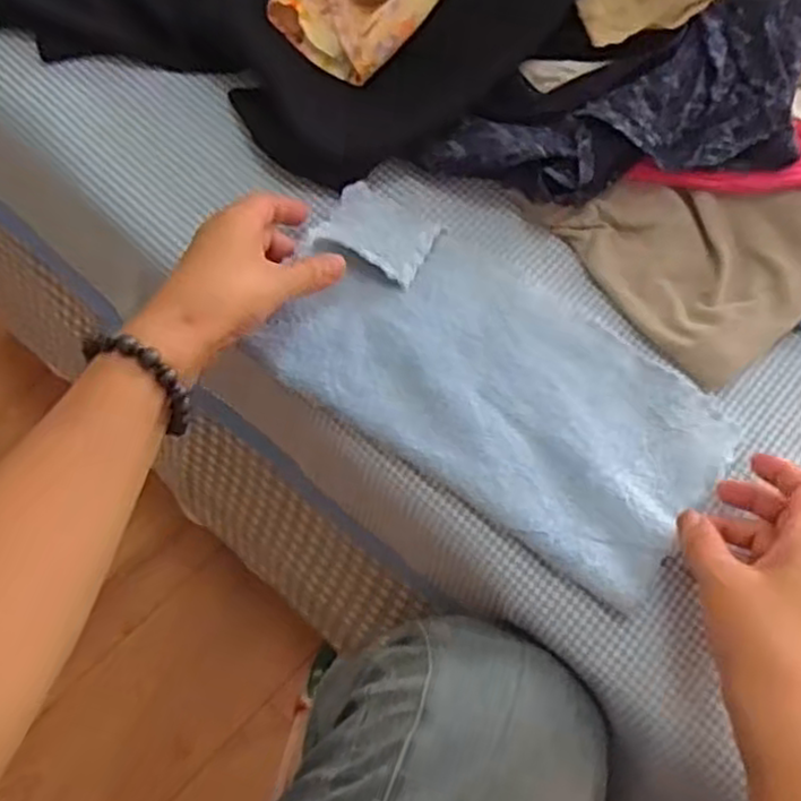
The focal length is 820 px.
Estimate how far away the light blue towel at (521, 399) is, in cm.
48.9
